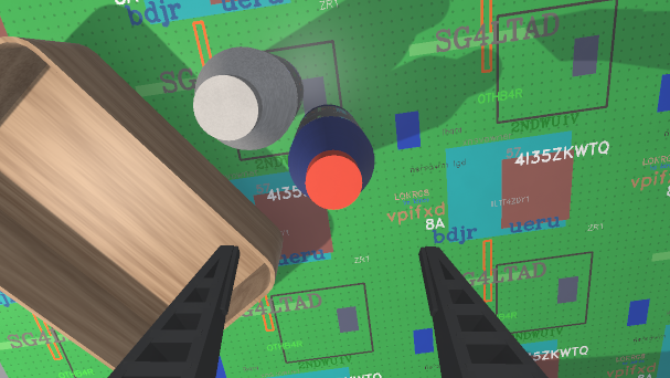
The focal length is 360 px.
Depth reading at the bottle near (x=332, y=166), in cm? about 18.5 cm
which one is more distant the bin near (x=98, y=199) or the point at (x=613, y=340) the point at (x=613, y=340)
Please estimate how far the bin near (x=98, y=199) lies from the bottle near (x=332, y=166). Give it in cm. about 26.4 cm
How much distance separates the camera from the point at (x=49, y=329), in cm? about 37.7 cm
